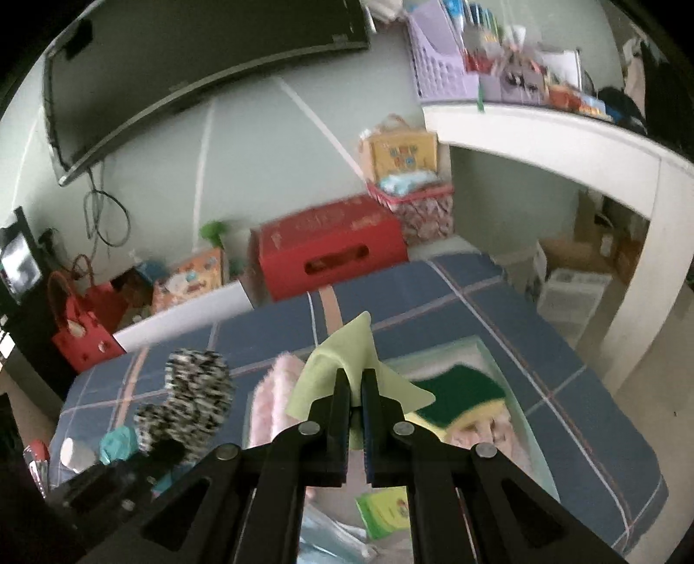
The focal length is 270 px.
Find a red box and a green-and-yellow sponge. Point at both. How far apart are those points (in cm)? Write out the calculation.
Red box: at (330, 247), depth ≈ 58.0 cm
Green-and-yellow sponge: at (460, 391), depth ≈ 23.0 cm
Offset in the image plane ≈ 25.7 cm
Depth offset = 58.0 - 23.0 = 35.0 cm
Straight-line distance = sqrt(offset in the image plane^2 + depth offset^2) = sqrt(25.7^2 + 35.0^2) = 43.4 cm
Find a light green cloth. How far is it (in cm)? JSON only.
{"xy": [327, 359], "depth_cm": 12.2}
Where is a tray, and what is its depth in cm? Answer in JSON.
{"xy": [513, 405], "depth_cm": 22.8}
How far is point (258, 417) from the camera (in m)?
0.260
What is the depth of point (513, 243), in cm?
105.7
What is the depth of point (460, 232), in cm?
96.3
